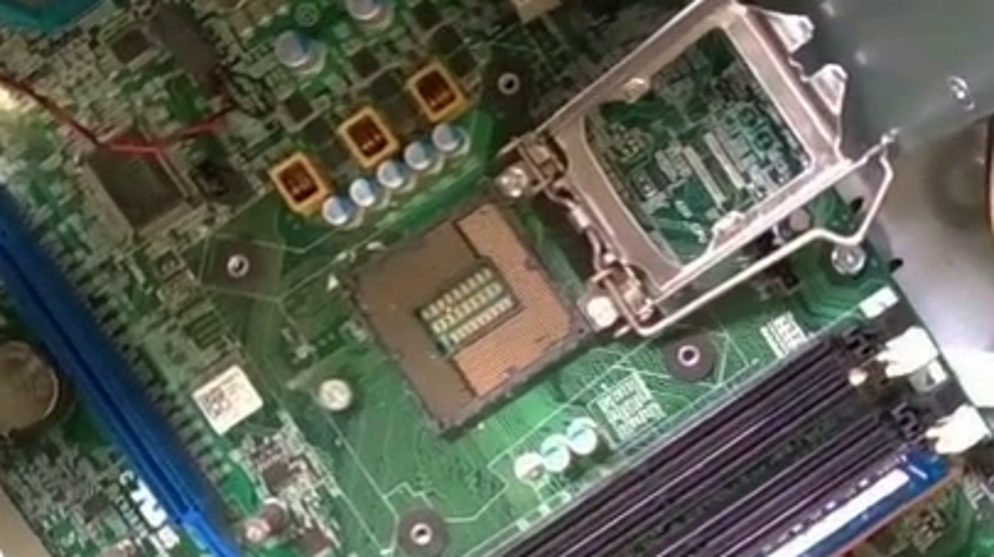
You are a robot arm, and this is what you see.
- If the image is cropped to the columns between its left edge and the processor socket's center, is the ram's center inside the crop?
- No
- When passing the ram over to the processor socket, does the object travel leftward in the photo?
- Yes
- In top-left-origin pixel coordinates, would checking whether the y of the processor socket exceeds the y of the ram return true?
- No
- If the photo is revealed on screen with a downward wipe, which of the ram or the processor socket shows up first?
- The processor socket
